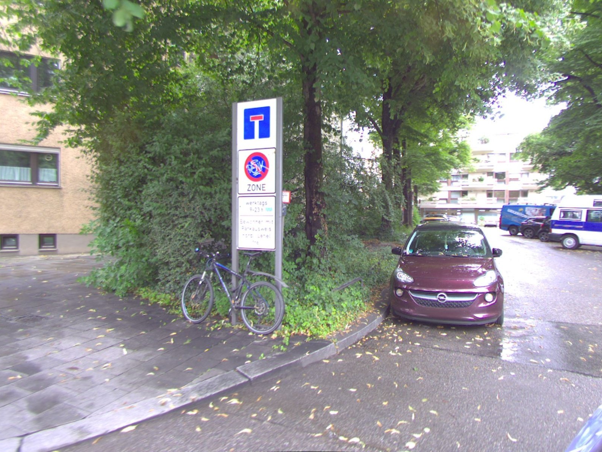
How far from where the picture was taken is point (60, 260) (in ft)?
36.7

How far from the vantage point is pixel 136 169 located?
6.82m

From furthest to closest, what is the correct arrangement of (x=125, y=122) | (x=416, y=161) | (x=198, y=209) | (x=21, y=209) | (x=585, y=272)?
(x=416, y=161) → (x=21, y=209) → (x=585, y=272) → (x=125, y=122) → (x=198, y=209)

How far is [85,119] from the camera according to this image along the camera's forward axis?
7.68 m

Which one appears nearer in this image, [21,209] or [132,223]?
[132,223]

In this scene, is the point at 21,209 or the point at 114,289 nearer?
the point at 114,289

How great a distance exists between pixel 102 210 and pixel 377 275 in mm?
6067

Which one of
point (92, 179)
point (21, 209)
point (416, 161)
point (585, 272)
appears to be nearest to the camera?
point (92, 179)

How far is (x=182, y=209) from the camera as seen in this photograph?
6.04 metres

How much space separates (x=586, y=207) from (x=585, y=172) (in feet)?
44.5

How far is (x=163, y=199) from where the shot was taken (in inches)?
248

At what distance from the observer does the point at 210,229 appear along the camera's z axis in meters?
6.05

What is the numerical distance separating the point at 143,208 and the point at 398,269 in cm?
448

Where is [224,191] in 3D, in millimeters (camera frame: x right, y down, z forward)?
(-1085, -467, 5340)

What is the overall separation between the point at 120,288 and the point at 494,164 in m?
59.4

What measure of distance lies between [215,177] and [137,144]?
5.73 ft

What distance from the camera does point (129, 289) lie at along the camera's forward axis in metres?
7.17

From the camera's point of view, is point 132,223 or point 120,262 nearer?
point 132,223

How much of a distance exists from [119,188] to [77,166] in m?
6.71

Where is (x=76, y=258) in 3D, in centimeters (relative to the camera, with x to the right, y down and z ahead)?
(-684, 95, 1160)

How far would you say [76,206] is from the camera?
41.5ft

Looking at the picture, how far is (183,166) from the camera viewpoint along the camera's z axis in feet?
20.4

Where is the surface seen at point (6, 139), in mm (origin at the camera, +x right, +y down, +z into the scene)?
(-9145, -2570, 11851)
